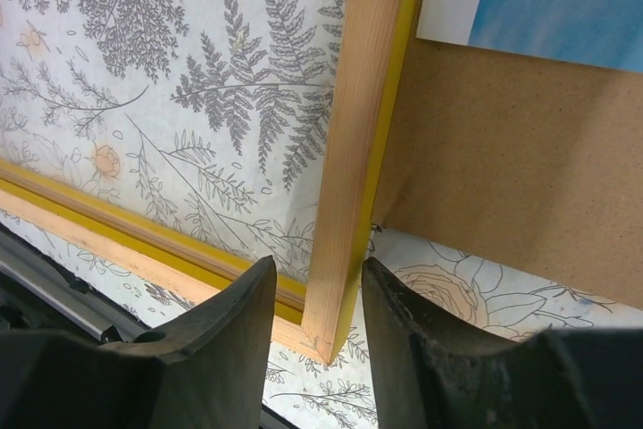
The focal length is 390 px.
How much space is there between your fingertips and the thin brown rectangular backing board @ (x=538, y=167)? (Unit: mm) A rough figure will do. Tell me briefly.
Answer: It measures 82 millimeters.
